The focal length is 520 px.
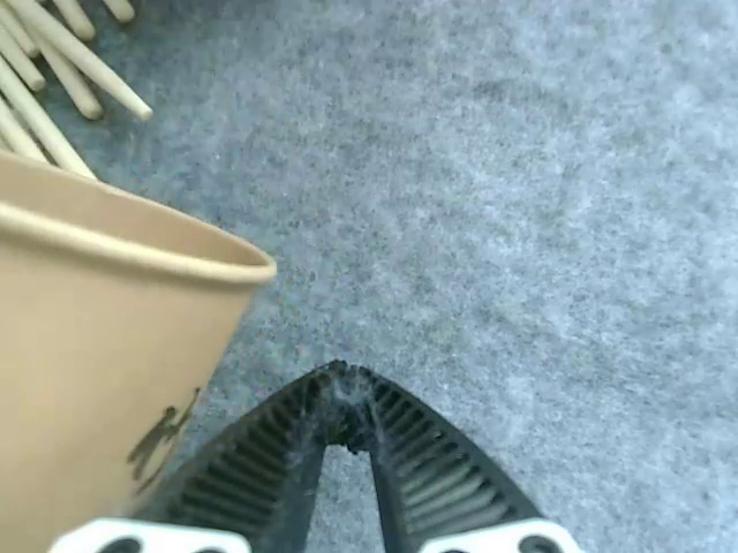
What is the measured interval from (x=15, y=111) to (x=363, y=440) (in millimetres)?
131

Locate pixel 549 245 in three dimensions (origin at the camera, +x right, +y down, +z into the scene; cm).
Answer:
(4.6, -0.9, 14.2)

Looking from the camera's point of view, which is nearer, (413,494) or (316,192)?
(413,494)

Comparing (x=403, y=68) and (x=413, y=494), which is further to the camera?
(x=403, y=68)

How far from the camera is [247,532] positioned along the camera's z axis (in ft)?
0.238

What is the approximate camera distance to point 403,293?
0.139 metres

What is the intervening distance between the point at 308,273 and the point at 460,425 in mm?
56

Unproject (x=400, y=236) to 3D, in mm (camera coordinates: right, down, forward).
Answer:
(5, -11, 142)

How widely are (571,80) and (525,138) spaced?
0.074ft

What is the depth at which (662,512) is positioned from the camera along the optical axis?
5.15 inches

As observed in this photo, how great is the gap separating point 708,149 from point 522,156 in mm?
52

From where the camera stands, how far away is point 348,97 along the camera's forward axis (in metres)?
0.149

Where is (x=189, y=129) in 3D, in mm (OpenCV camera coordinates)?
(-54, -41, 146)

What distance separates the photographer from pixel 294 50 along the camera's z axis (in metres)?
0.151

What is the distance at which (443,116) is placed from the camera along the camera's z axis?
0.148 meters

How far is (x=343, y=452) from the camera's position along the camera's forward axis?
133mm

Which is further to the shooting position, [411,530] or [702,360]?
[702,360]

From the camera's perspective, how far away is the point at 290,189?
144 mm

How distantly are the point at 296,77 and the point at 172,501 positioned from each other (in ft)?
0.381

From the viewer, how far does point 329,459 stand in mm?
132
